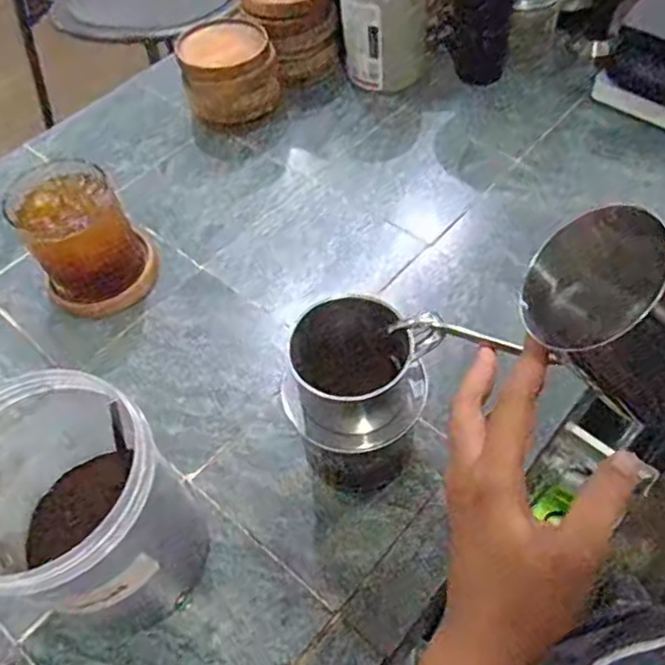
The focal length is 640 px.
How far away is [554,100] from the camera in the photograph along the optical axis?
2.274ft

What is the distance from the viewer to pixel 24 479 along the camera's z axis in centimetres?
41.8

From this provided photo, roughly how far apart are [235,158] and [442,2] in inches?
11.37

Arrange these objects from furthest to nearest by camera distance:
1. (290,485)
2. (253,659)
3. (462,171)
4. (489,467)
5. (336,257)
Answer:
(462,171), (336,257), (290,485), (253,659), (489,467)

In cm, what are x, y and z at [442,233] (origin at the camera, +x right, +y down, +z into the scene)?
(10.4, -9.2, 60.1)

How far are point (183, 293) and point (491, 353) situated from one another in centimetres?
32.7

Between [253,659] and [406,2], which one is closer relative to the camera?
[253,659]

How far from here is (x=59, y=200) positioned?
0.525 m

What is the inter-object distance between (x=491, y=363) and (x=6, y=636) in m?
0.366

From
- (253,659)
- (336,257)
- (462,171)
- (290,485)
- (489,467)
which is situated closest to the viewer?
(489,467)

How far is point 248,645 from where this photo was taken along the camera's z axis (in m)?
0.410

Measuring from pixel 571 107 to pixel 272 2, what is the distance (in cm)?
33.5

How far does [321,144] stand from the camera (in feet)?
2.242

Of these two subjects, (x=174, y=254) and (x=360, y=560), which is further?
(x=174, y=254)

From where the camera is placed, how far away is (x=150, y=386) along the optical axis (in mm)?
531

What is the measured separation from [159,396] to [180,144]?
12.32 inches

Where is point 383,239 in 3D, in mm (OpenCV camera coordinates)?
(48, -87, 603)

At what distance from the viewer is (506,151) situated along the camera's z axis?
660 millimetres

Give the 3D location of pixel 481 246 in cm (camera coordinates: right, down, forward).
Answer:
(13.7, -7.9, 58.9)

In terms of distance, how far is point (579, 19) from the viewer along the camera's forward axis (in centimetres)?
73.1

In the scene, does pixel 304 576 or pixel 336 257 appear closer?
pixel 304 576

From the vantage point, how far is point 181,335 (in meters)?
0.560

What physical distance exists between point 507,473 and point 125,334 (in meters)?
0.392
